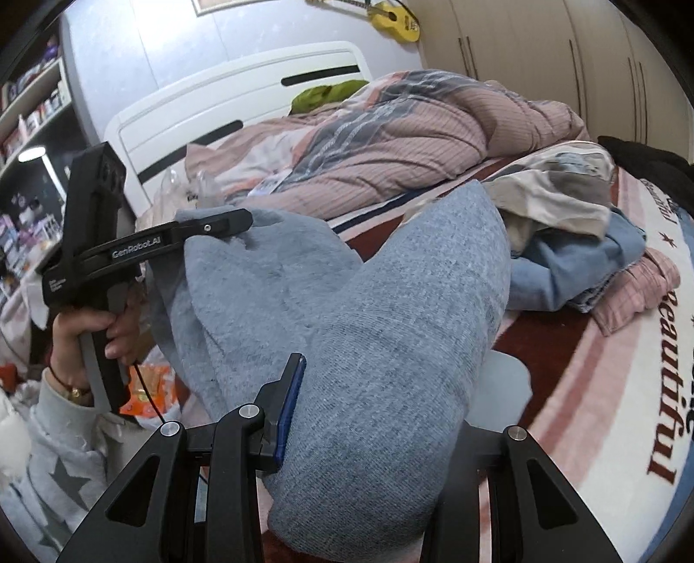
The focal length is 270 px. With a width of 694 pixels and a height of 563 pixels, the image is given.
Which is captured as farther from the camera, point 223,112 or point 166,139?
point 223,112

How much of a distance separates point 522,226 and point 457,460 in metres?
0.245

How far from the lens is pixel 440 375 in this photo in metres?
0.075

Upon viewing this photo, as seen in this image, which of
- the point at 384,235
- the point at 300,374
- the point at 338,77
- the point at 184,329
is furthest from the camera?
the point at 338,77

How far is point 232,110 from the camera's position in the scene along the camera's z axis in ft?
3.030

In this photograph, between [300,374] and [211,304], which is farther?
[211,304]

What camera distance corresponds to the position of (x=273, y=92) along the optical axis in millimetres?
987

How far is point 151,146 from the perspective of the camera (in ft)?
2.567

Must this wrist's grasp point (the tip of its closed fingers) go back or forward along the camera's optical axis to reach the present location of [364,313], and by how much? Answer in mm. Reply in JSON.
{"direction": "back", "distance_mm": 37}

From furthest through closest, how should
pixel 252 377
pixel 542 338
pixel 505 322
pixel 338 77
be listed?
pixel 338 77
pixel 505 322
pixel 542 338
pixel 252 377

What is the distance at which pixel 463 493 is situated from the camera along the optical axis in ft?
0.149

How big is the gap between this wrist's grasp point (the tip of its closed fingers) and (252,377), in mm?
49

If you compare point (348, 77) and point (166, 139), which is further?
point (348, 77)

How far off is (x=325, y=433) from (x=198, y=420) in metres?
0.280

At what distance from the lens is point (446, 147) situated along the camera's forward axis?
0.514 m

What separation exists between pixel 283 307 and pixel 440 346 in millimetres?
114

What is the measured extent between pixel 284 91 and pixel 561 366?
1.442 meters

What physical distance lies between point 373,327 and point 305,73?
1.500m

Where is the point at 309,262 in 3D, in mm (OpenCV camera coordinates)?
(-25, -26, 206)

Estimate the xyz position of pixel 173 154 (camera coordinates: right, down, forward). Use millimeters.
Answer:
(-719, -602, 860)

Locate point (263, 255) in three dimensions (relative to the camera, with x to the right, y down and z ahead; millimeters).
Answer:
(-64, -33, 212)

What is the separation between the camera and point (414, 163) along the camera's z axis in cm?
50.9

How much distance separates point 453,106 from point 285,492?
2.561ft

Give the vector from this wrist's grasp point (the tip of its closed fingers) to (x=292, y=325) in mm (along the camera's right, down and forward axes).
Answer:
(-31, -19, 30)

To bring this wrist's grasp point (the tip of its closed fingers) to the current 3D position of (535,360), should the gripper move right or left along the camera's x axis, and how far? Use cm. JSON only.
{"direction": "right", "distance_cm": 16.9}

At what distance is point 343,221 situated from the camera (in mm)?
491

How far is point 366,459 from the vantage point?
2.29 inches
